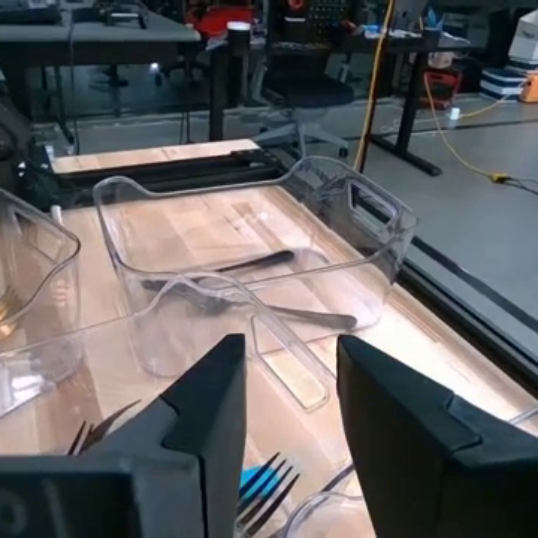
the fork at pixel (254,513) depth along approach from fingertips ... 12.6 cm.
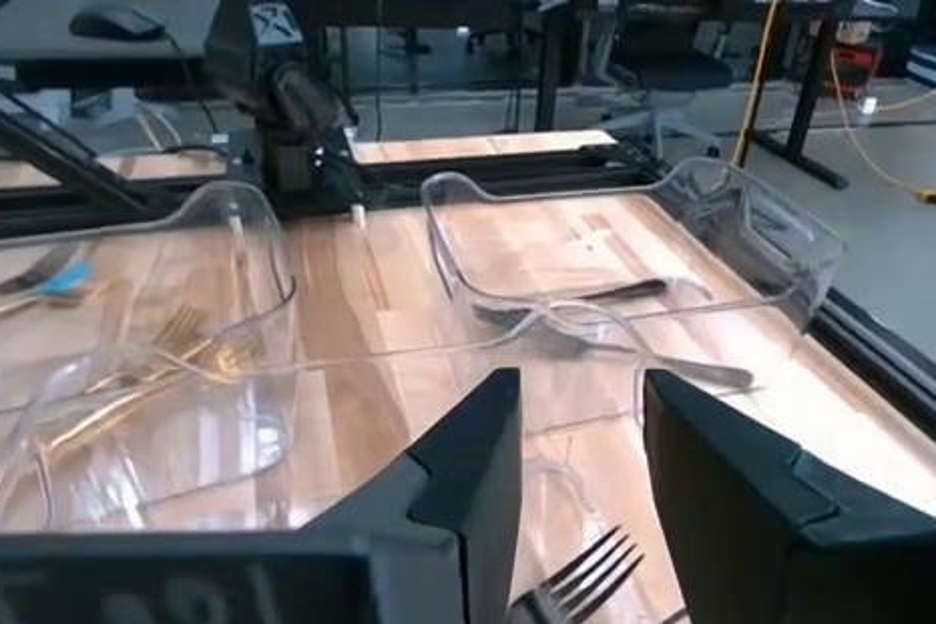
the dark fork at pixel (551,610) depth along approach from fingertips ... 13.0 cm.
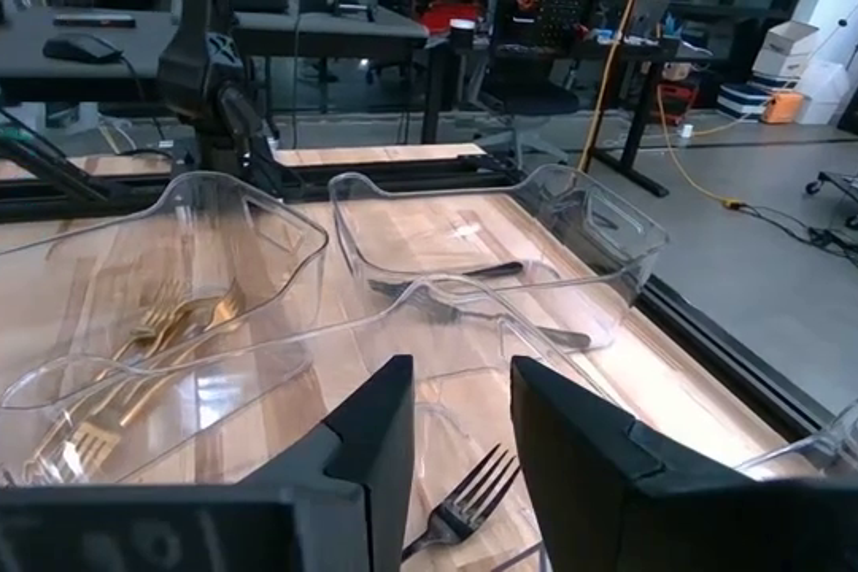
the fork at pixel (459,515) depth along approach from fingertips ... 14.0 cm.
